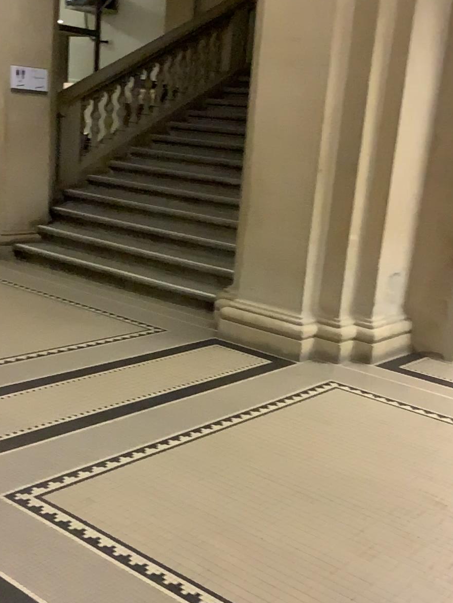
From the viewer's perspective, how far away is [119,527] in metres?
2.98

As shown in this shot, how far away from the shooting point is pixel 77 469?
3.44 m

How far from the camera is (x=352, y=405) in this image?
14.8 feet

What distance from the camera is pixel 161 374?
4.74 metres

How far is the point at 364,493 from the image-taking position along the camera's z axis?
344cm

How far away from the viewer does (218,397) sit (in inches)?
176

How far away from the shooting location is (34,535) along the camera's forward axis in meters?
2.87

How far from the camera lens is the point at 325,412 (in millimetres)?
4367

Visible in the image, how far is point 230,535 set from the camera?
300 cm
